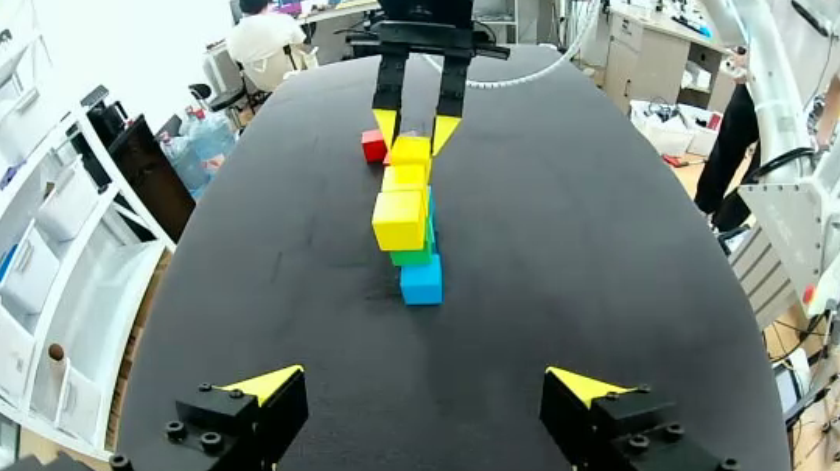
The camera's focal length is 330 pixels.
Suppose someone stood far beyond both objects, looking straight back toward the camera. Which would be nearer to them, the yellow cube near (x=399, y=213) or the red cube near (x=374, y=148)?
Answer:
the red cube
To bring the camera into contact with one of the blue cube near (x=419, y=280) or the red cube near (x=374, y=148), which needs less travel?
Answer:
the blue cube
